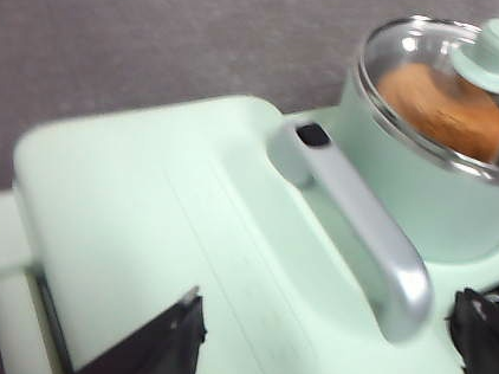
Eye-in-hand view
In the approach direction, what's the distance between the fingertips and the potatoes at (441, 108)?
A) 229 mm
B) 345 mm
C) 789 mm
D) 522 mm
A
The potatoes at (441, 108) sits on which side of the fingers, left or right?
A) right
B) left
A
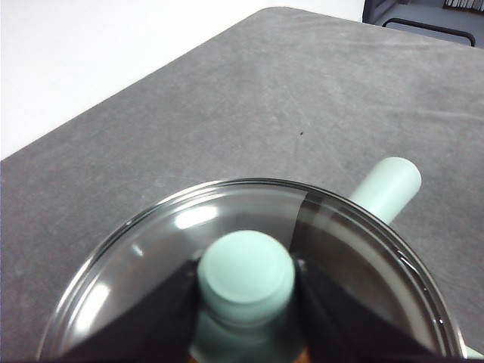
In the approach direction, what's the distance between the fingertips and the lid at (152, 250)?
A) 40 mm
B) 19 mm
A
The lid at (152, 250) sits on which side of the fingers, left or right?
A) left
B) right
A
